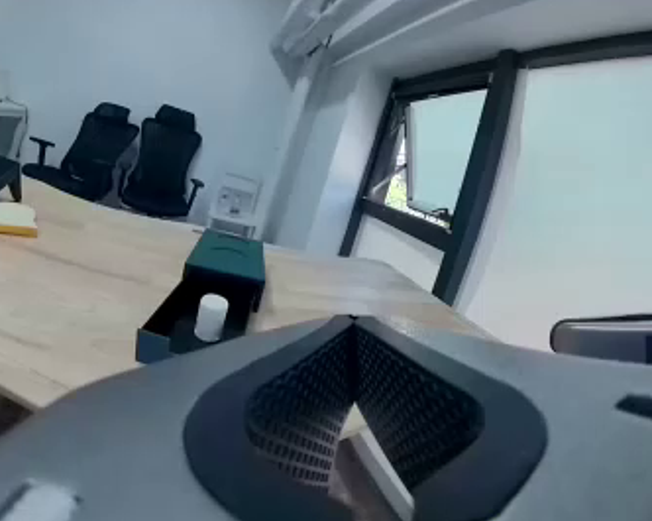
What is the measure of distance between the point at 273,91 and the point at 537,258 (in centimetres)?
259.7

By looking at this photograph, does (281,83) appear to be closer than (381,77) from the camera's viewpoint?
No

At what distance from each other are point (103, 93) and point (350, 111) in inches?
84.85

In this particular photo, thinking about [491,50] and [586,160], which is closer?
[586,160]

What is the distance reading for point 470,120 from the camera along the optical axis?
135.6 cm

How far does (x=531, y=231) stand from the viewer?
99.8cm

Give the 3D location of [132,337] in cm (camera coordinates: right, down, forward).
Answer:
(-27.3, 12.0, 40.4)

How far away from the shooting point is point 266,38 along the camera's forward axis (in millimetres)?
2276

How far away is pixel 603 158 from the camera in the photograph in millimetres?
720

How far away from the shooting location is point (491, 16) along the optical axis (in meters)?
0.759

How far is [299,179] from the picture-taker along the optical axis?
2440mm

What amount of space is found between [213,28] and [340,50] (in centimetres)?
123.7

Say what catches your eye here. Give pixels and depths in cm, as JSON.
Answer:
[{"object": "box", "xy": [222, 264], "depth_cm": 58.1}]

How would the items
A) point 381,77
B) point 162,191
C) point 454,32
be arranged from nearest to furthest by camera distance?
point 454,32
point 381,77
point 162,191

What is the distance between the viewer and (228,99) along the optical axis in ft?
7.881

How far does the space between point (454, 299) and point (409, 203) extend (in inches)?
39.29

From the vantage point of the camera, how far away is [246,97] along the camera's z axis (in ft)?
8.030

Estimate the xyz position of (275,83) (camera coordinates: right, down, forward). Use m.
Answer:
(-0.522, -1.663, 2.495)
